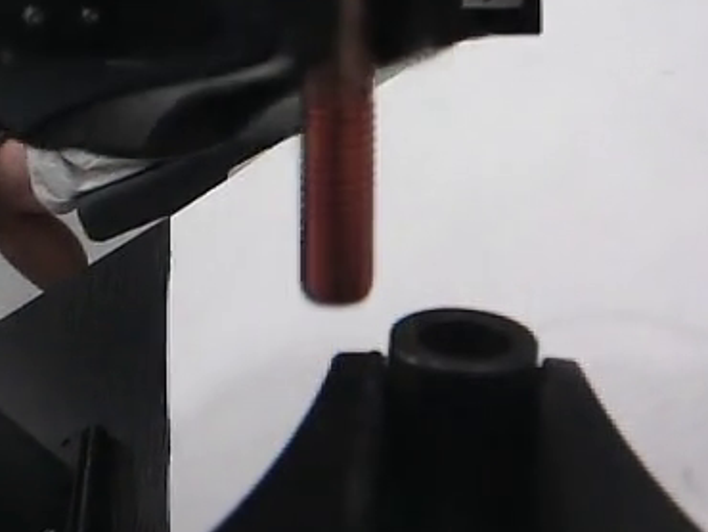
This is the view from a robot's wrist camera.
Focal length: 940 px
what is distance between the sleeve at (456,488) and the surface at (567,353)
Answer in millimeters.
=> Straight line: 276 mm.
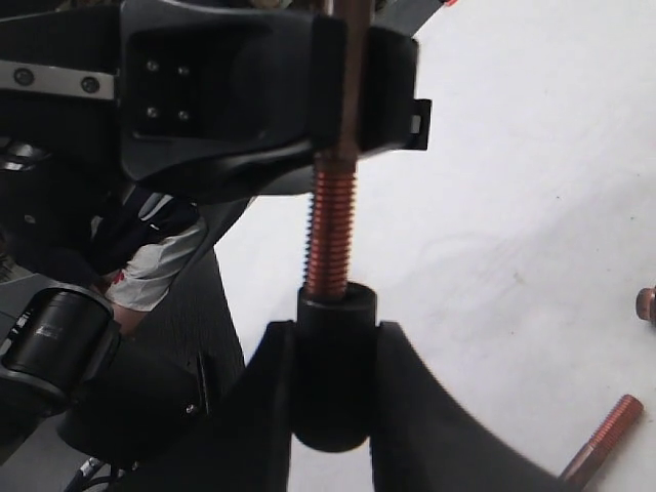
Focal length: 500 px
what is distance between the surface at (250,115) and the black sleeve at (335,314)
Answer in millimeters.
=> Straight line: 46 mm.
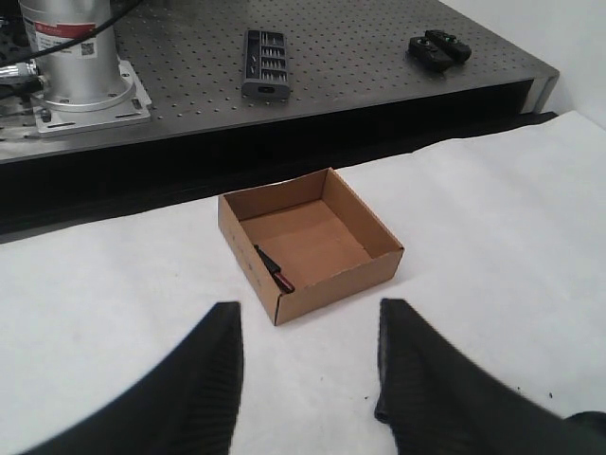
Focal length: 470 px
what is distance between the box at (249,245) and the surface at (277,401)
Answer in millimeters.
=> Straight line: 144 mm.
